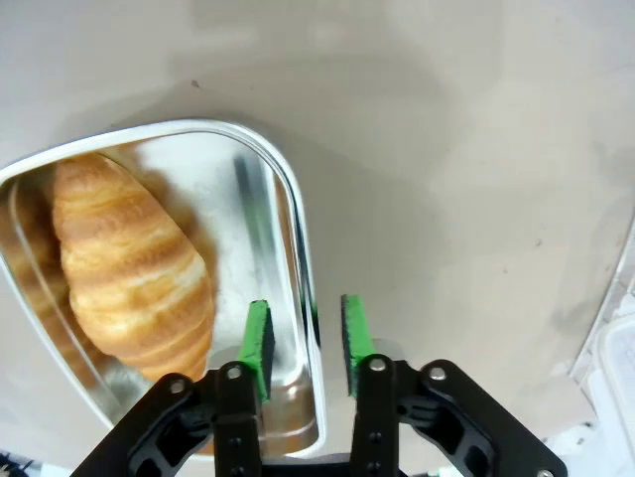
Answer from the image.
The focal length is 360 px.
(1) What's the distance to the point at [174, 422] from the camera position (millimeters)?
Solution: ~87 millimeters
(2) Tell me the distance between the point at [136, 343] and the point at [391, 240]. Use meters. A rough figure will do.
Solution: ~0.13 meters
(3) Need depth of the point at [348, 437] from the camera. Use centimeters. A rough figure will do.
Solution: ~28 centimeters
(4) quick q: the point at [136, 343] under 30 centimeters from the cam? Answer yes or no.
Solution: yes
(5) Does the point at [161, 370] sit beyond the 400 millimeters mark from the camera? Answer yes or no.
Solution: no
